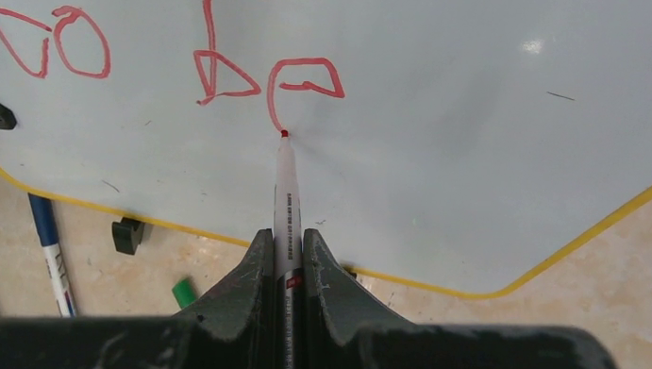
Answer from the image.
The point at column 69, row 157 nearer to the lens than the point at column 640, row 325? yes
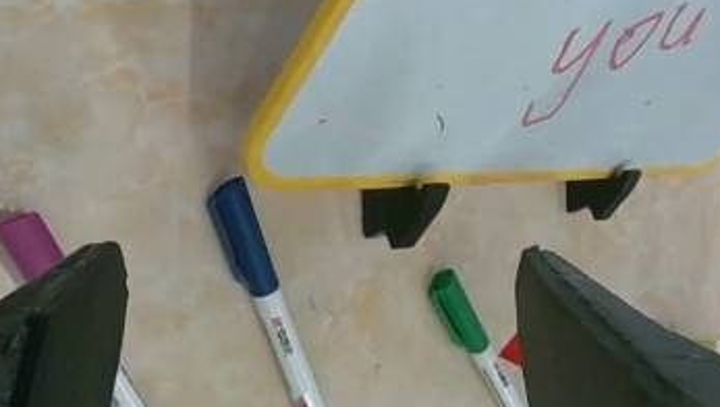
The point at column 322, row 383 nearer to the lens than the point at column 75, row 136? no
